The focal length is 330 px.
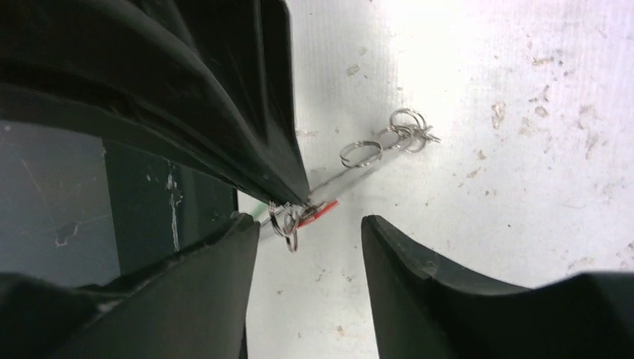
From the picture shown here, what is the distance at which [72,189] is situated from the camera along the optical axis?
0.337 metres

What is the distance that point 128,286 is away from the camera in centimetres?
6.4

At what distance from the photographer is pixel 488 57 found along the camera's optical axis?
254 millimetres

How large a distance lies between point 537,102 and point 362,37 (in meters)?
0.149

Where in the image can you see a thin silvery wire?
(358, 170)

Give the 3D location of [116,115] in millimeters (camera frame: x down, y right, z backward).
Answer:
(-15, -49, -79)

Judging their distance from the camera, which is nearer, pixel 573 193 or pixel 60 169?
pixel 573 193

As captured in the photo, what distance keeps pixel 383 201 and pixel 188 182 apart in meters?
0.186

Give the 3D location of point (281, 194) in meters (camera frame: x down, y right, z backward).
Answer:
(0.006, -0.013, -0.124)

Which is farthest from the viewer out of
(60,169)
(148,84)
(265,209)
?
(60,169)

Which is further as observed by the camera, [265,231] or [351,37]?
[265,231]

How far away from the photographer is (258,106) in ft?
0.358

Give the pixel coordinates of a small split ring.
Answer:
[288,225]

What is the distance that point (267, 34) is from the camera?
11.7 centimetres

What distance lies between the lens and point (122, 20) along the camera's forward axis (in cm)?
5.4

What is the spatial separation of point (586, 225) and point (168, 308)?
32.8cm

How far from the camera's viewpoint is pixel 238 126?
90 mm

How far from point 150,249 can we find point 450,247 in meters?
0.296

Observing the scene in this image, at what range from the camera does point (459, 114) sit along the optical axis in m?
0.266
